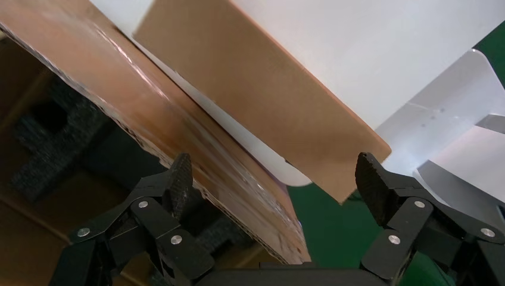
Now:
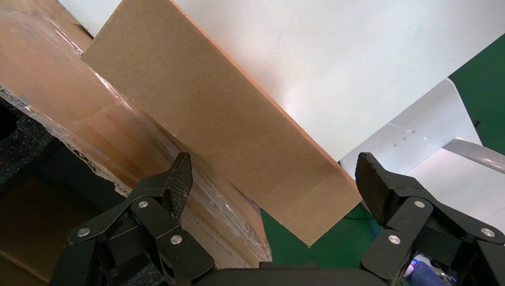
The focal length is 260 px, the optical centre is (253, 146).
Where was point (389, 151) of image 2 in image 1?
[417, 131]
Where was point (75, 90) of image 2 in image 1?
[118, 79]
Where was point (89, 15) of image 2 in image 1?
[123, 16]
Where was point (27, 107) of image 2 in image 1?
[84, 90]
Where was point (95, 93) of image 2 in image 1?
[134, 82]
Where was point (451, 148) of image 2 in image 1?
[486, 124]
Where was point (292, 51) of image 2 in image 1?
[311, 32]
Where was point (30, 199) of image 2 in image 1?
[79, 190]
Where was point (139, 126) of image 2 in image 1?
[173, 111]
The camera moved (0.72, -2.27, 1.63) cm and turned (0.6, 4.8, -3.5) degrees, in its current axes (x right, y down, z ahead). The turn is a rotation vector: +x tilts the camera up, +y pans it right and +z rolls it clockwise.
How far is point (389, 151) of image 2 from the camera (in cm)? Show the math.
In image 1: (417, 131)
Lens distortion: small
With the camera's turn undone = (417, 131) rotated by (-0.6, -4.8, 3.5) degrees = (388, 143)
Parallax in y = 143 - 151 = -8 px, too small to triangulate
Depth by eye ≈ 85.6 cm
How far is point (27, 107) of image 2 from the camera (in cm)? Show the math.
In image 1: (84, 90)
Lens distortion: small
With the camera's turn undone = (84, 90) rotated by (-0.6, -4.8, 3.5) degrees = (56, 78)
Parallax in x = 56 - 27 = 29 px
Pixels from centre = 56 - 253 = -197 px
Depth = (focal length * move right - pixels from centre * move ahead) / parallax = (260 * 0.72 - (-197) * 1.63) / 29 = (187.2 - (-321.11)) / 29 = 508.31 / 29 = 17.5 cm
